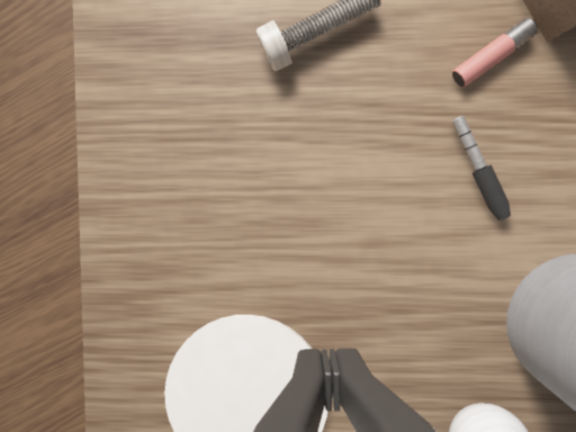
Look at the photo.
From the viewpoint of this photo, the coaster @ (231,374) is 23.2 cm away.
Along the camera's viewing axis, the battery @ (494,52) is 20.9 cm out.
The nearer to the camera, of the surface at (569,351) and the plug @ (483,172), is the surface at (569,351).
The bolt @ (308,29) appears at a camera distance of 20.9 cm.
The distance from the camera to the surface at (415,338) is 22.9 cm.
The camera is separated from the surface at (269,210) by 23.0 cm.
The estimated depth of the surface at (55,97) from the camera is 23.5 cm.
